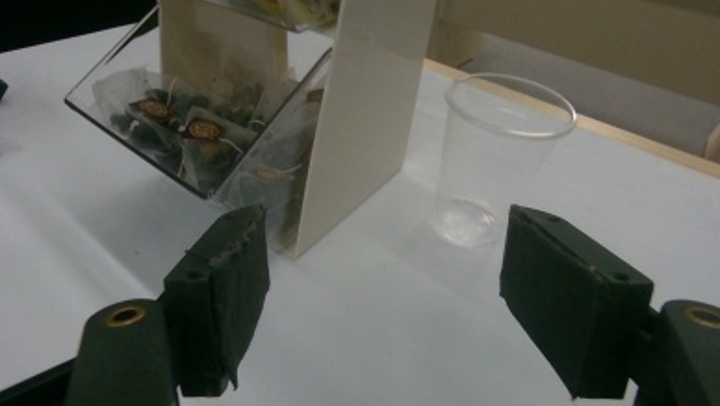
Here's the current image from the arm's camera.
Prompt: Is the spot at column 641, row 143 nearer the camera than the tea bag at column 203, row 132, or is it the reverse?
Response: The tea bag at column 203, row 132 is the nearer one.

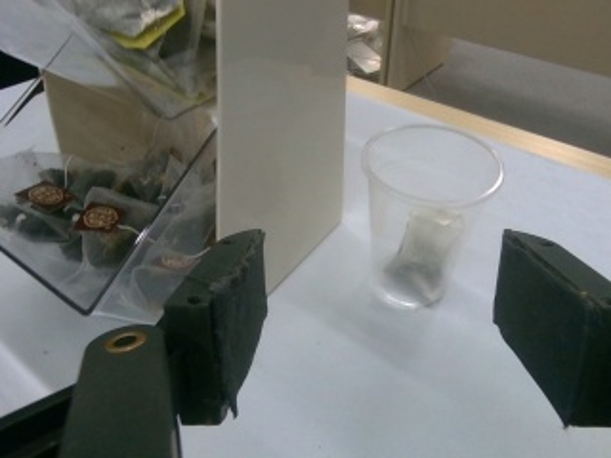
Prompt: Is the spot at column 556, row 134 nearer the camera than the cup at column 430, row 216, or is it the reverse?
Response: The cup at column 430, row 216 is the nearer one.

